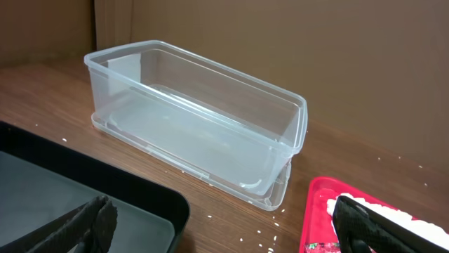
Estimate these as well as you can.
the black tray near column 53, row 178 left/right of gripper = Left.
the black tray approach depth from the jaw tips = 5.5 inches.
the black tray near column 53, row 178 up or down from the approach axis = Down.
